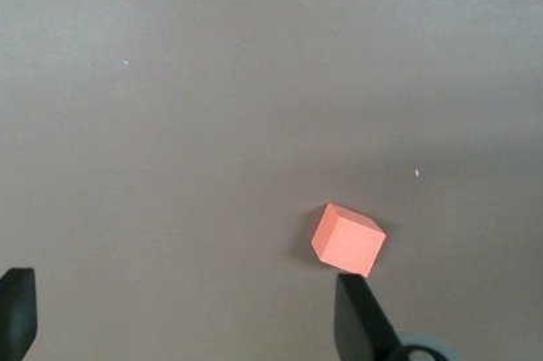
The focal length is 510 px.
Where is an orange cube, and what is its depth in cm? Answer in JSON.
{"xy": [347, 242], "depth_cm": 60.8}
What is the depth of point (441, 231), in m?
0.670
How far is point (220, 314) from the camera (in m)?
0.678
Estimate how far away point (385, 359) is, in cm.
11.2
